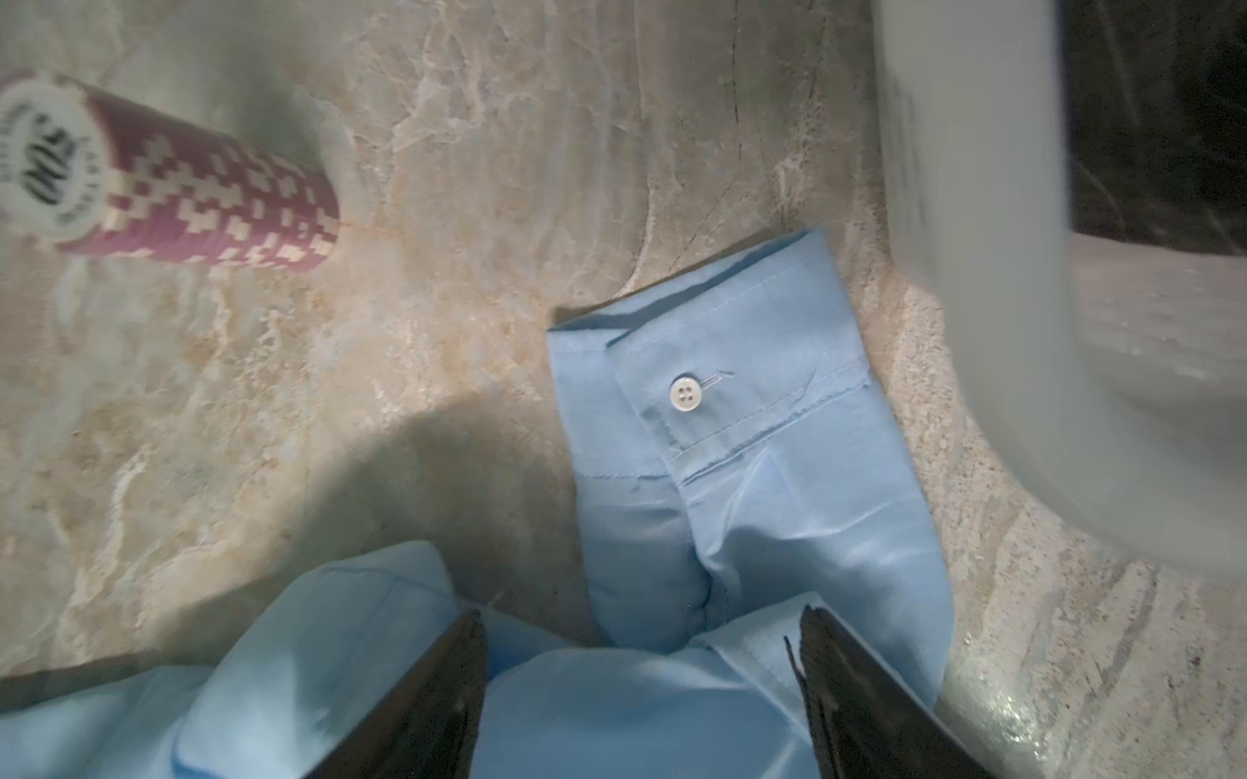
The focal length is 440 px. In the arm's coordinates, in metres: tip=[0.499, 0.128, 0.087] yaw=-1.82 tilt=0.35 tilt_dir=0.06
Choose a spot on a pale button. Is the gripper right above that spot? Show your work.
Pale button: pixel (686, 391)
Going straight down, the gripper lands at: (656, 498)
Gap right in the picture ≈ 0.011 m
Gap up in the picture ≈ 0.040 m
Picture right, in the arm's axes = (cos(yaw), sin(yaw)) = (cos(-1.82), sin(-1.82)) = (-0.247, -0.969)
Picture up, in the arm's axes = (-sin(yaw), cos(yaw)) = (0.969, -0.247)
Move = gap right × picture right + gap up × picture up = 0.011 × (-0.247, -0.969) + 0.040 × (0.969, -0.247) = (0.036, -0.021) m
Goal = tip + move = (0.499, 0.128) + (0.036, -0.021) = (0.535, 0.107) m
Length of the move = √(0.036² + (-0.021)²) = 0.042 m
Lined up (within 0.02 m)? 0.042 ≥ 0.02, so no
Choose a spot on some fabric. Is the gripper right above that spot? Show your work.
Fabric: pixel (751, 507)
Going straight down, the gripper lands at: (656, 498)
Gap right in the picture ≈ 0.034 m
Gap up in the picture ≈ 0.000 m
Picture right, in the arm's axes = (cos(yaw), sin(yaw)) = (cos(-1.82), sin(-1.82)) = (-0.247, -0.969)
Picture up, in the arm's axes = (-sin(yaw), cos(yaw)) = (0.969, -0.247)
Move = gap right × picture right + gap up × picture up = 0.034 × (-0.247, -0.969) + 0.000 × (0.969, -0.247) = (-0.008, -0.033) m
Goal = tip + move = (0.499, 0.128) + (-0.008, -0.033) = (0.491, 0.095) m
Length of the move = √((-0.008)² + (-0.033)²) = 0.034 m
Lined up (within 0.02 m)? 0.034 ≥ 0.02, so no
